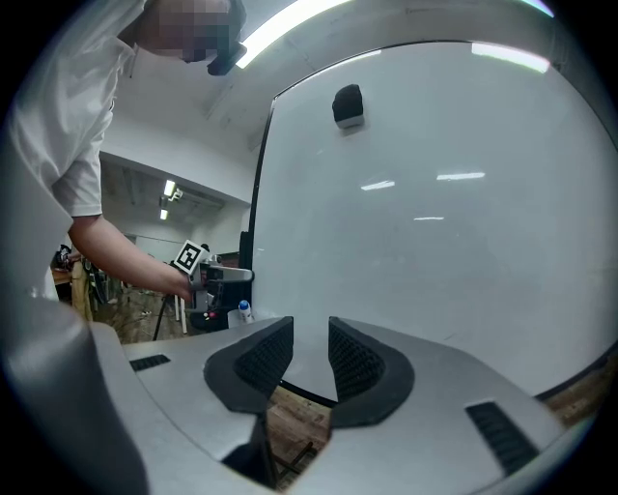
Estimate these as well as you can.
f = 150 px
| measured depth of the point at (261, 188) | 14 in |
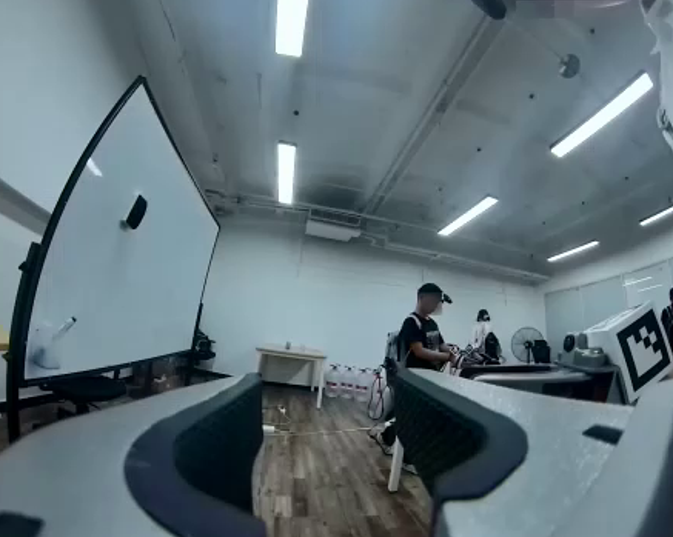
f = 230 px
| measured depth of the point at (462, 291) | 203 in |
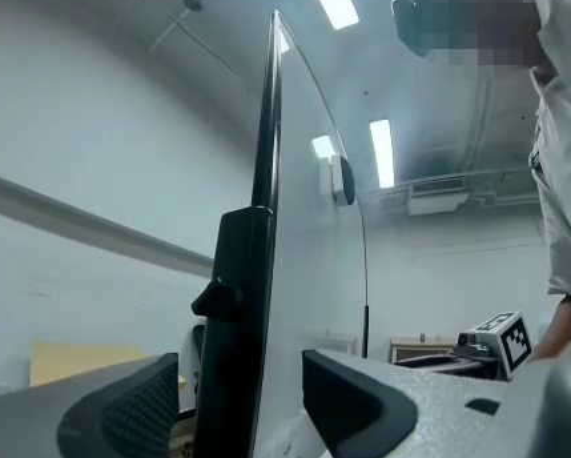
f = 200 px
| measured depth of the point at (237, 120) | 90 in |
